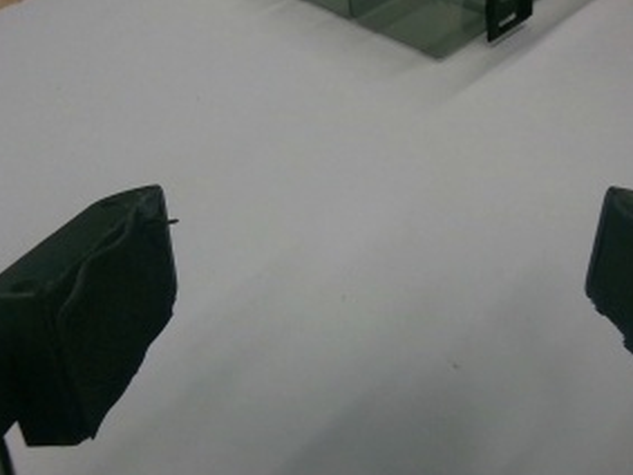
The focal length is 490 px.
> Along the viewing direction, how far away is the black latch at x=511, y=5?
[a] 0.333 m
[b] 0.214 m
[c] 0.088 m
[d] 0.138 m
b
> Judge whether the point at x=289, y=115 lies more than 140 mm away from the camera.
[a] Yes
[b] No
a
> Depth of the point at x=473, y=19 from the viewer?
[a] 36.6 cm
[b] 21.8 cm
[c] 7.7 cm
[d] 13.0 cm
b
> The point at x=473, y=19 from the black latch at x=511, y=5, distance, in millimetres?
18 mm.
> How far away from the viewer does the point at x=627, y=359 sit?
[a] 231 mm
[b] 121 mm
b
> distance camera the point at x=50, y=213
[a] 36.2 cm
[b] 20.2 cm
b
